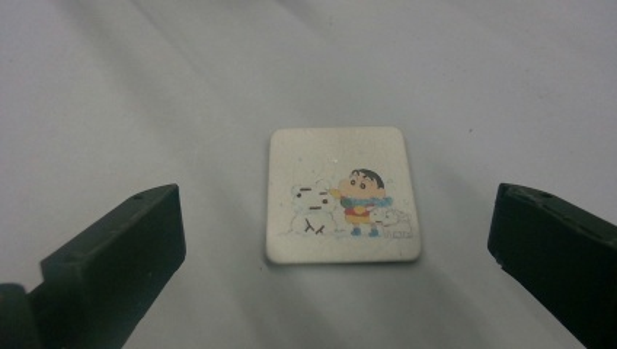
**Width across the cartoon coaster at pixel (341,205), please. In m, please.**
about 0.057 meters

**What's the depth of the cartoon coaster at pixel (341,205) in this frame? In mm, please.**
about 124 millimeters

